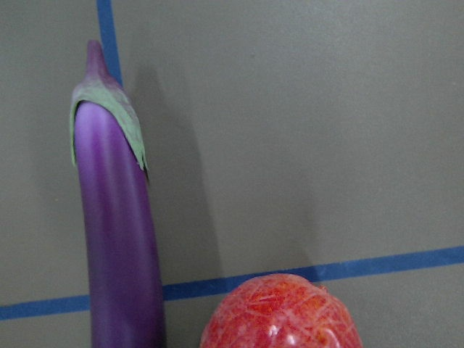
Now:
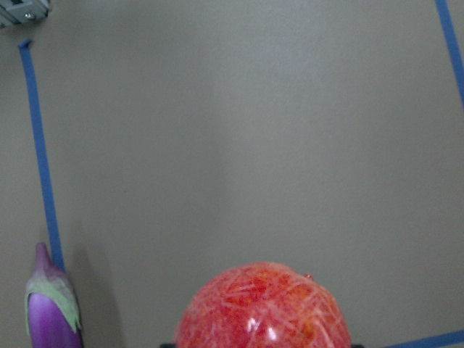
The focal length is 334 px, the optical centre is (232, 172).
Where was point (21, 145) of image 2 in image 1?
out of view
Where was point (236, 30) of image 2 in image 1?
out of view
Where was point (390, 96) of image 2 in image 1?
out of view
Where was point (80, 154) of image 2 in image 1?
out of view
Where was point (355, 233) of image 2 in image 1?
out of view
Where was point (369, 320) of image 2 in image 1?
out of view
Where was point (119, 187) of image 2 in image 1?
out of view
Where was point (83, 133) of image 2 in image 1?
out of view
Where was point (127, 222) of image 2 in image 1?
out of view
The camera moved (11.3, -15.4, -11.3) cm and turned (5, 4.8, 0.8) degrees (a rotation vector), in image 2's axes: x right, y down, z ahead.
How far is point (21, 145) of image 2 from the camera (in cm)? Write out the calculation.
Same point in image 1: out of view, so can't triangulate
Estimated depth ~ 34.5 cm
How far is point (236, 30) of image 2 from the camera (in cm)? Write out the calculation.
Same point in image 1: out of view, so can't triangulate
Estimated depth ~ 35.5 cm
